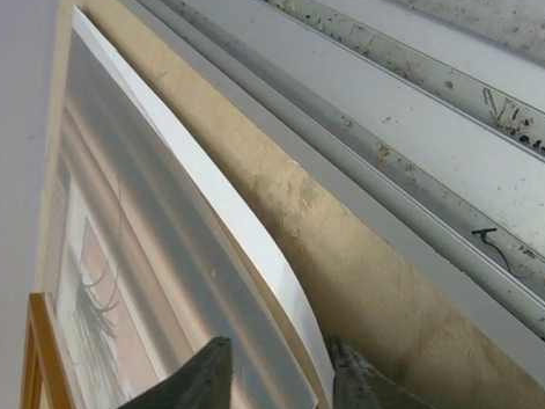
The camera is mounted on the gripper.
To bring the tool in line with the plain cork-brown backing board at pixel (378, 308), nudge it right.
